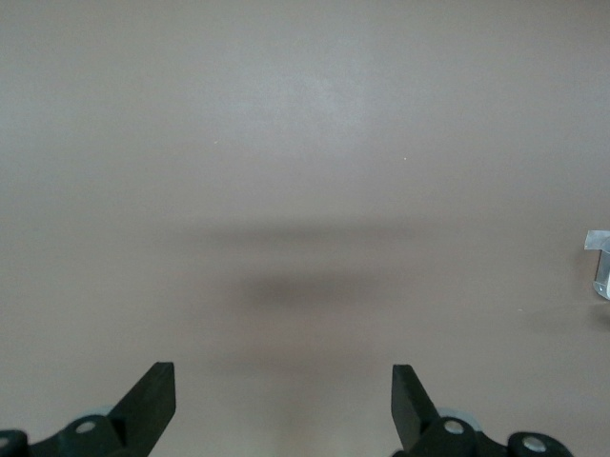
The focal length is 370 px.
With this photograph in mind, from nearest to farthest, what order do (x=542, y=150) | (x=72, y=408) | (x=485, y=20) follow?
(x=485, y=20), (x=542, y=150), (x=72, y=408)

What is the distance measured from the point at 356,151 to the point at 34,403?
671mm

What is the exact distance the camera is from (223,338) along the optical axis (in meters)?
0.591

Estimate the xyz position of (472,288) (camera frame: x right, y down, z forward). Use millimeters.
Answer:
(257, 88, 575)

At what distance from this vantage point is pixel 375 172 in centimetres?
53.8

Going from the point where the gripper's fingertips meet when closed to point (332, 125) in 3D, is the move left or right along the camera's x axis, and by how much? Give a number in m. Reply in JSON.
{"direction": "right", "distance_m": 0.045}

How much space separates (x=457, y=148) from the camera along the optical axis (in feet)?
1.740

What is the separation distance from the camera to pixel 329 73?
509 mm

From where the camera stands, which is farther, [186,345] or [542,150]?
[186,345]

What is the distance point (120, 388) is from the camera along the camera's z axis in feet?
2.004

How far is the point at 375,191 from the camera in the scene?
0.544 metres

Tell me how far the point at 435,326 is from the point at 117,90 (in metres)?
0.589

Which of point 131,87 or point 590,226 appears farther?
point 590,226

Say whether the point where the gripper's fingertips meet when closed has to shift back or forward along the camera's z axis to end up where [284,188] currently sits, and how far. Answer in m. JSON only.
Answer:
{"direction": "forward", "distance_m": 0.378}

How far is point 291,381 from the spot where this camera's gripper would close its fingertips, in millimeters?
480

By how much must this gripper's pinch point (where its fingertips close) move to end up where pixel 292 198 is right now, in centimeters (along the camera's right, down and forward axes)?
(-1.3, -11.3, 38.2)

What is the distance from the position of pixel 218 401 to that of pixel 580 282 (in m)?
0.613

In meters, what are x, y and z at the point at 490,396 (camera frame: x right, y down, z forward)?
(0.306, 0.275, 0.614)

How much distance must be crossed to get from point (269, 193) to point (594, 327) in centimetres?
56.0

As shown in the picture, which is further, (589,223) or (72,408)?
(72,408)

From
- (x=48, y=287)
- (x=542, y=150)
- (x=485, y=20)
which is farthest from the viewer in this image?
(x=48, y=287)

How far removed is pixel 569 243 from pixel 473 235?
0.493 feet

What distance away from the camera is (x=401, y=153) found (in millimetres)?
532

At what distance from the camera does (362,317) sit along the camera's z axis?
1.916ft

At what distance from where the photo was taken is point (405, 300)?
57.9 cm

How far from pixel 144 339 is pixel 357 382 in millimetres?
354

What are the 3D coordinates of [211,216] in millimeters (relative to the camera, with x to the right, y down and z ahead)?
(-145, -24, 551)
